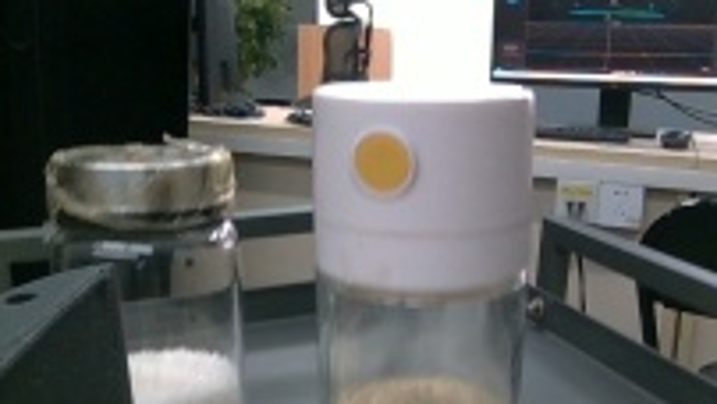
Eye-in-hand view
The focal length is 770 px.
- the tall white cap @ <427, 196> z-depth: 0.2 meters
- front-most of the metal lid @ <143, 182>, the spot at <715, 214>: the metal lid @ <143, 182>
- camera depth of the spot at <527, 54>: 1.9 meters
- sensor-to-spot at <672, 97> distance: 1.8 meters
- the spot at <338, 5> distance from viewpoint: 3.1 meters
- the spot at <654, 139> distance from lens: 1.7 meters
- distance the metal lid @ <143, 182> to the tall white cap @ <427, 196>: 0.1 meters
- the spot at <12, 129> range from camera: 1.6 meters
